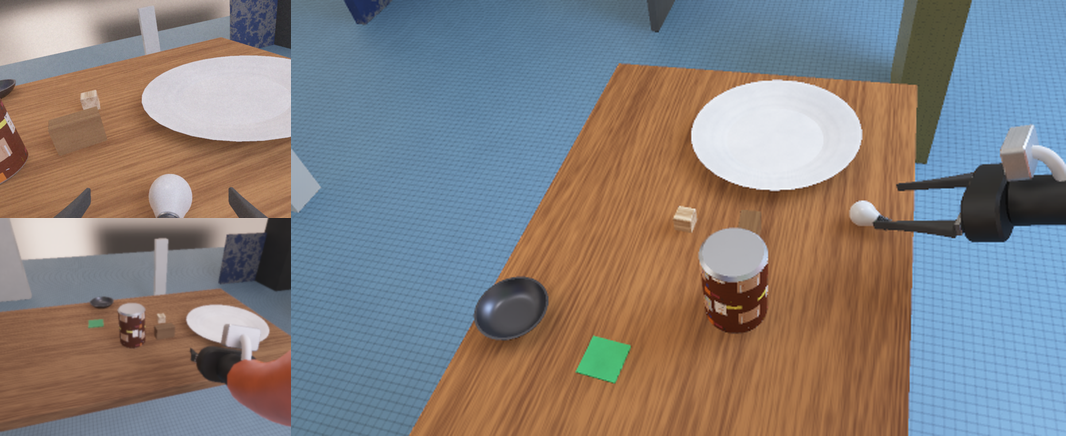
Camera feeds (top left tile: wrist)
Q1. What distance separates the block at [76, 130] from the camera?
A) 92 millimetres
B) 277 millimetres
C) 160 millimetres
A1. B

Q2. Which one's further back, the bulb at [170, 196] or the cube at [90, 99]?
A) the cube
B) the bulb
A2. A

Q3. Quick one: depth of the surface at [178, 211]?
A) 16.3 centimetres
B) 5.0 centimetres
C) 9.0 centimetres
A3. A

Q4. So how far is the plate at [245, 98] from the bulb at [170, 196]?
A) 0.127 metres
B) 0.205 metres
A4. B

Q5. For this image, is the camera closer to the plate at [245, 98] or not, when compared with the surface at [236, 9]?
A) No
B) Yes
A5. B

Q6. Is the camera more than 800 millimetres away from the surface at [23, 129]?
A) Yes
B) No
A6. B

